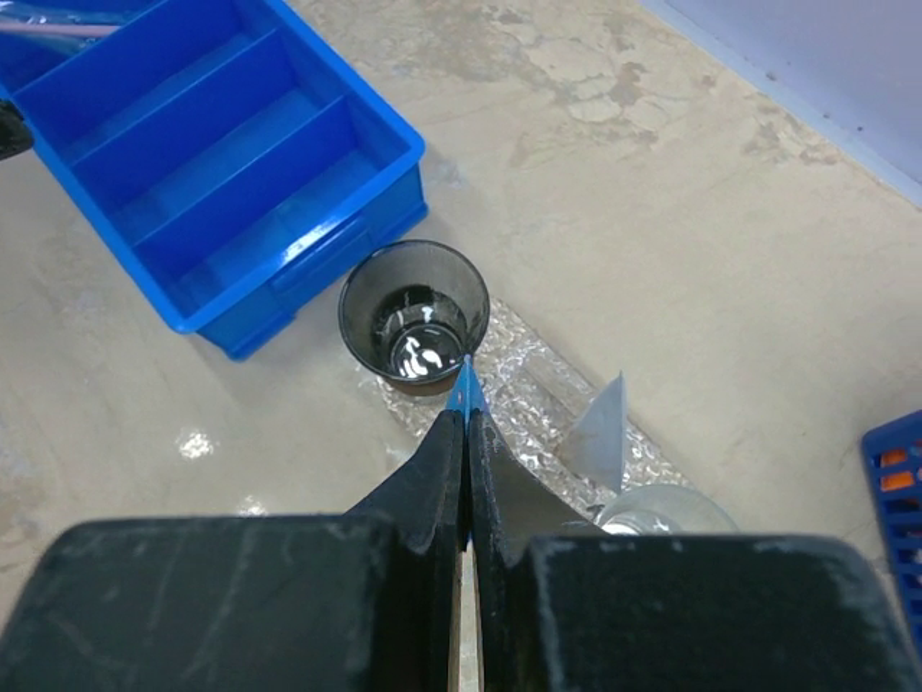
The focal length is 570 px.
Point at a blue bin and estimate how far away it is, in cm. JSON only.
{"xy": [296, 157], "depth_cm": 42.2}
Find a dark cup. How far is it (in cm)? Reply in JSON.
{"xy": [414, 303], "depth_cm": 37.0}
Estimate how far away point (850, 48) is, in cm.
44.6
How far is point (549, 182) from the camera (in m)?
0.458
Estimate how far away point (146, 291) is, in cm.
34.2
